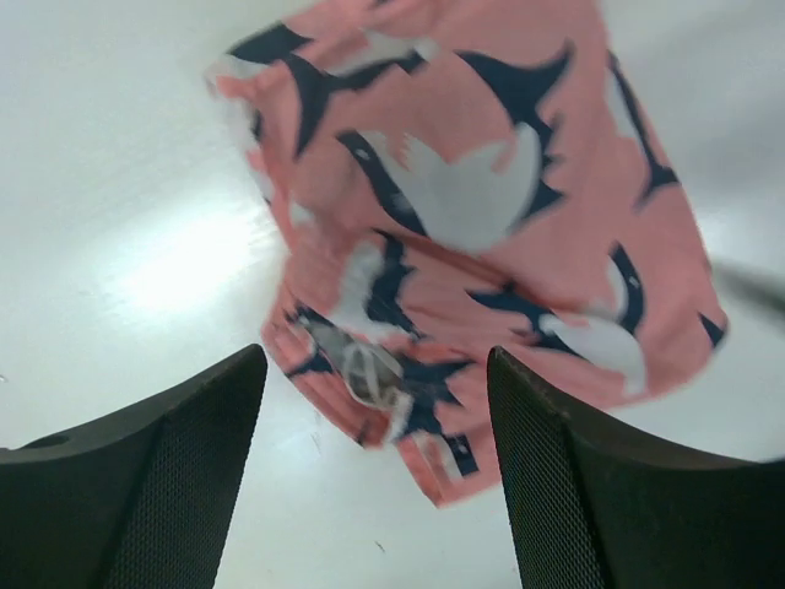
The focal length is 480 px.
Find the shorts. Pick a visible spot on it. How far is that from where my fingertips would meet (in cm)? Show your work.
Where the fingertips would meet: pixel (372, 350), depth ≈ 14.9 cm
Shorts: pixel (492, 209), depth ≈ 24.9 cm
Ahead = object depth − fingertip depth = 24.9 − 14.9 = 10.0 cm
Right of the fingertips ≈ 5.8 cm
Down from the fingertips ≈ -6.2 cm
Distance = √(ahead² + right² + down²) = √(10.0² + 5.8² + (-6.2)²) = 13.1 cm
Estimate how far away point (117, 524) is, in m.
0.071
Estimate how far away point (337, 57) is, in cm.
26.2
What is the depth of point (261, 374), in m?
0.145
